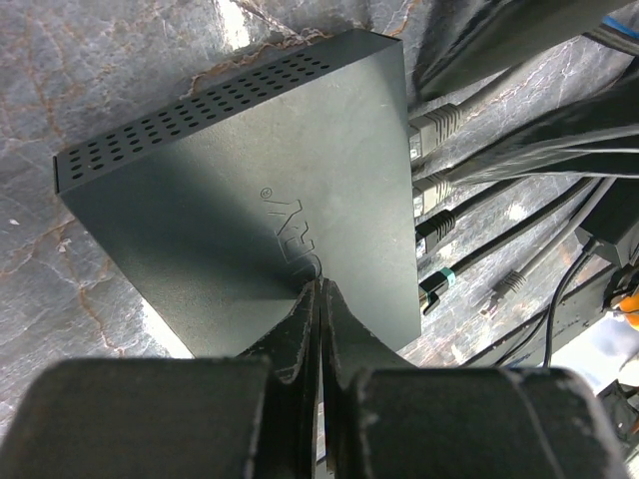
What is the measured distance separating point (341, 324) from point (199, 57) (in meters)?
0.09

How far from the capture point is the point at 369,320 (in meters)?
0.18

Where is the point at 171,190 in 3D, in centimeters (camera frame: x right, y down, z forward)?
(-4.0, -1.3, 10.1)

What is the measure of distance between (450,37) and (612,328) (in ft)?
2.19

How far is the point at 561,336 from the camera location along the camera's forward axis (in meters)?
0.46

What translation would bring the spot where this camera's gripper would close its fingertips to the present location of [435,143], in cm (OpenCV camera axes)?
(4.5, -5.7, 0.5)

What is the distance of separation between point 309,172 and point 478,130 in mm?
111

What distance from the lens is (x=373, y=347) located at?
86 millimetres

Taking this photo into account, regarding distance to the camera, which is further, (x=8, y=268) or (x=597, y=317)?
(x=597, y=317)

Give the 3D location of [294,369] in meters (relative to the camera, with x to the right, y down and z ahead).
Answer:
(-0.006, 0.024, 0.072)

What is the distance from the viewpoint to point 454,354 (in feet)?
1.08

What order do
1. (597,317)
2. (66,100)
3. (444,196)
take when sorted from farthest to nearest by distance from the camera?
1. (597,317)
2. (444,196)
3. (66,100)

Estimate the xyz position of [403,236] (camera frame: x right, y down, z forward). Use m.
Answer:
(0.032, -0.002, 0.162)

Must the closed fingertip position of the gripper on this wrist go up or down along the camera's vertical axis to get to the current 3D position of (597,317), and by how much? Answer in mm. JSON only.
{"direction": "down", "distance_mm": 80}

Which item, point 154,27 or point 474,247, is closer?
point 154,27

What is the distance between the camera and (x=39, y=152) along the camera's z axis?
10.4cm

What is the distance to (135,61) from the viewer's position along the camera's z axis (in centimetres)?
10.4

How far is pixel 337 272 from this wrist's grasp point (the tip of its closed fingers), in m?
0.01

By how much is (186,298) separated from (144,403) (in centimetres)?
9.5

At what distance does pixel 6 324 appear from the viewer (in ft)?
0.41

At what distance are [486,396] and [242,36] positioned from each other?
0.379 feet

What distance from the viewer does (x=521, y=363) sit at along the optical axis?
1.427ft

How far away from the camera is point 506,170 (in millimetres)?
132

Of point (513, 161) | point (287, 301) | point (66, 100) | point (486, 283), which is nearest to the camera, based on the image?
point (66, 100)

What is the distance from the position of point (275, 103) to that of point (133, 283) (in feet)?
0.21

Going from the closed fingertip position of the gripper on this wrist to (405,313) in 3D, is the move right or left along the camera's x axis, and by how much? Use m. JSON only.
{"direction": "right", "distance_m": 0.042}

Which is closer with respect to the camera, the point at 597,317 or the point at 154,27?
the point at 154,27
